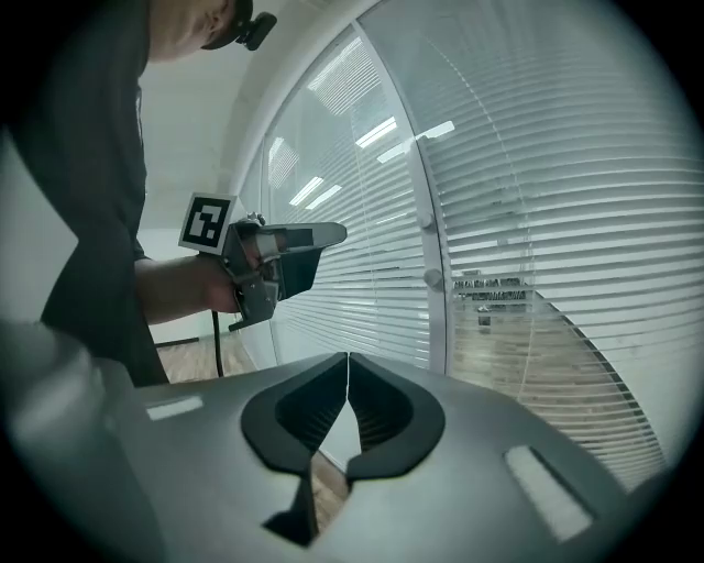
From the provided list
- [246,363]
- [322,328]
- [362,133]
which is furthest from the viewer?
[246,363]

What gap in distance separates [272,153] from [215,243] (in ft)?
3.908

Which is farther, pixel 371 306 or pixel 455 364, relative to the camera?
pixel 371 306

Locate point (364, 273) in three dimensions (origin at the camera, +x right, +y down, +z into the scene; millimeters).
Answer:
(29, -12, 405)

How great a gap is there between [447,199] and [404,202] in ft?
0.279

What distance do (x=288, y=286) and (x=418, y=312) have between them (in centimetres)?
23.7

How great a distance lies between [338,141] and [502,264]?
55.2cm

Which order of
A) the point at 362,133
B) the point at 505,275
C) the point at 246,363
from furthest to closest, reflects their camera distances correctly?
the point at 246,363 > the point at 362,133 > the point at 505,275

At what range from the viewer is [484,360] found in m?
0.227

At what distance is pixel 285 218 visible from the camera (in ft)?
2.395

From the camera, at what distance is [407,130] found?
11.24 inches

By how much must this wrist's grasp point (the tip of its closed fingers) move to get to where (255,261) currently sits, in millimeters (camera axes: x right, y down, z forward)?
(-92, -70, 49)

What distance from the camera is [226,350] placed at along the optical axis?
1885 millimetres

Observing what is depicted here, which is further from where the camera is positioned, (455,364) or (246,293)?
(455,364)

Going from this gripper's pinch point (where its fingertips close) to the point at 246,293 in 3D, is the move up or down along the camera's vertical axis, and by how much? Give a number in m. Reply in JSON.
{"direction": "up", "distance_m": 0.036}

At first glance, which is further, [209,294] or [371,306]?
[371,306]

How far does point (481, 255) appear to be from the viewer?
233 millimetres

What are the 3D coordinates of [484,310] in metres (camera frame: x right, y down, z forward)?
(0.218, 0.054, 0.231)

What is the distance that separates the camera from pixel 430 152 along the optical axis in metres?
0.268

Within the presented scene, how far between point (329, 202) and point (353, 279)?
0.253 m

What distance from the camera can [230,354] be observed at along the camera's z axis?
1.797 m

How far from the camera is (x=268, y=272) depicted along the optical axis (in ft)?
0.599

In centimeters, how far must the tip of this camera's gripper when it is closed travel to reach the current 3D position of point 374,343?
30.8

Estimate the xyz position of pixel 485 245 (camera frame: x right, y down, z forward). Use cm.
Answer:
(21.7, -5.3, 22.7)

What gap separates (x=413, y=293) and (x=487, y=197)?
0.715ft

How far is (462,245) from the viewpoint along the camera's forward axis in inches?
9.94

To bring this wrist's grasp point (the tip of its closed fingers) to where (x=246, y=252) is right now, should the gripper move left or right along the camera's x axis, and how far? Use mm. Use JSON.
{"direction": "left", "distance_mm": 100}
